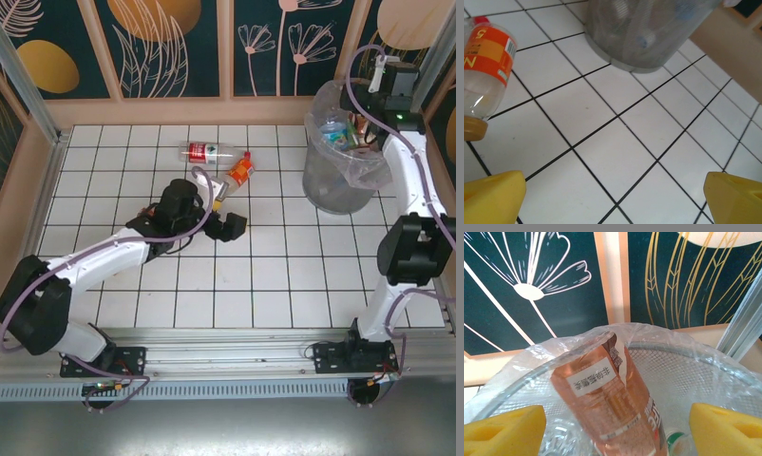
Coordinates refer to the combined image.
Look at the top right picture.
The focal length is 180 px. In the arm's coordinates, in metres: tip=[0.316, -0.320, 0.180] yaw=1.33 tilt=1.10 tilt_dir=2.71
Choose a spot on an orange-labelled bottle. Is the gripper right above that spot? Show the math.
Orange-labelled bottle: at (490, 69)
Where the gripper would land: (567, 214)
Gap right in the picture ≈ -0.125 m
Gap up in the picture ≈ 0.149 m
Picture right, in the arm's axes = (cos(yaw), sin(yaw)) = (cos(1.33), sin(1.33)) = (0.238, 0.971)
Picture up, in the arm's axes = (-sin(yaw), cos(yaw)) = (-0.971, 0.238)
Move = gap right × picture right + gap up × picture up = -0.125 × (0.238, 0.971) + 0.149 × (-0.971, 0.238) = (-0.174, -0.086) m
Target = tip + move = (0.316, -0.320) + (-0.174, -0.086) = (0.142, -0.406) m
Distance to move = √((-0.174)² + (-0.086)²) = 0.194 m
Lined up (within 0.02 m)? 0.194 ≥ 0.02, so no
